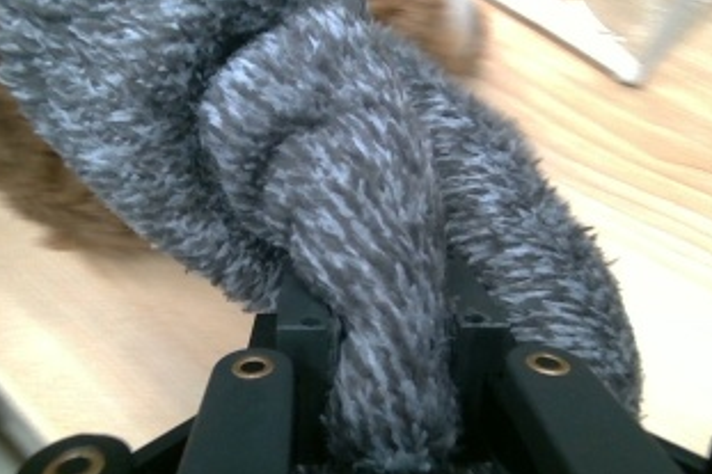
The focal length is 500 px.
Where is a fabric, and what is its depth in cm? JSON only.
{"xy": [262, 127], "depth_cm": 9.1}
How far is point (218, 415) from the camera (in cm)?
6.0
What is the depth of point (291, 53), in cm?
9.4
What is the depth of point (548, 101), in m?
0.23
